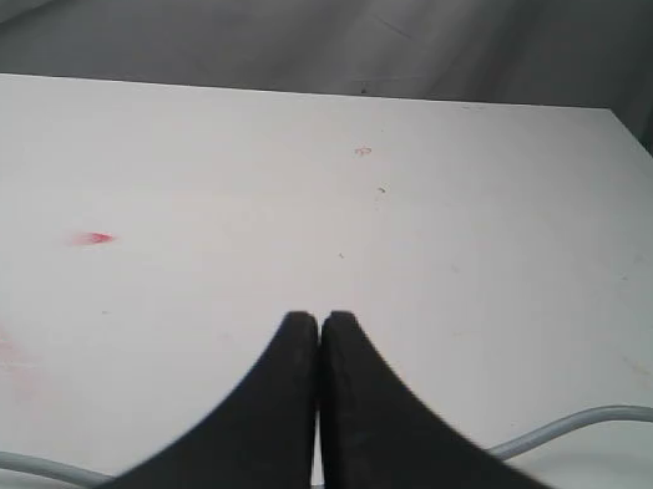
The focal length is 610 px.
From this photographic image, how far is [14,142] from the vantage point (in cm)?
53.4

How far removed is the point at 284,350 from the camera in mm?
98

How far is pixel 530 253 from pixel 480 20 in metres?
0.581

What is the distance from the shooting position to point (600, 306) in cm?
41.7

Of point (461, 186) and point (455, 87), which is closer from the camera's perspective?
point (461, 186)

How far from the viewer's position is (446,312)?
0.401m

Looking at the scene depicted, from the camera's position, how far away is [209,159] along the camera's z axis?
1.754 feet

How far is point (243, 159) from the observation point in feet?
1.768

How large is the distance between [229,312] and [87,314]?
8.6 centimetres

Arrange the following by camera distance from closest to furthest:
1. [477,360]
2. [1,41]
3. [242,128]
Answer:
[477,360], [242,128], [1,41]

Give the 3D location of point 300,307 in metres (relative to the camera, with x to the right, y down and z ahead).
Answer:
(-0.016, 0.040, 0.394)

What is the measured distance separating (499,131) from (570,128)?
0.078m

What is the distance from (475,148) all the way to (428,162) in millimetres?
60

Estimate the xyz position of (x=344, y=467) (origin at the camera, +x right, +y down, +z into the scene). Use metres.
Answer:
(0.002, 0.024, 0.069)

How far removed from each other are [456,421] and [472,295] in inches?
4.12

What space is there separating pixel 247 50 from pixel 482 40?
361mm

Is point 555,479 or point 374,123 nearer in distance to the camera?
point 555,479

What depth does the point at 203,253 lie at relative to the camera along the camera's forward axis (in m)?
0.431

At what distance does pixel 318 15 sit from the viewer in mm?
906

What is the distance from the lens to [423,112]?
64.5cm

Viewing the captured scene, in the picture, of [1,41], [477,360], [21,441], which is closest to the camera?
[21,441]

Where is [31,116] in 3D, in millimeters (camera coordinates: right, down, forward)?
(-281, -122, 577)
